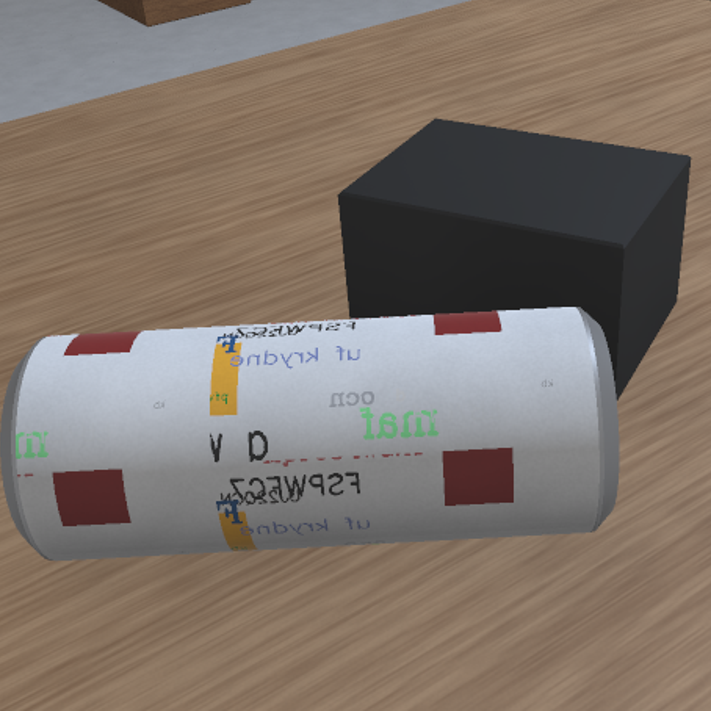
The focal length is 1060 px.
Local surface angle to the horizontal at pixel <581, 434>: 59°
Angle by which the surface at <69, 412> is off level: 37°
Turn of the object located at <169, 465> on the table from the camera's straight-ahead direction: 86°
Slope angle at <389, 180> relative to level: 0°
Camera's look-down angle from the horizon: 34°
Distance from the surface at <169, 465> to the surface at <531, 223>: 5in
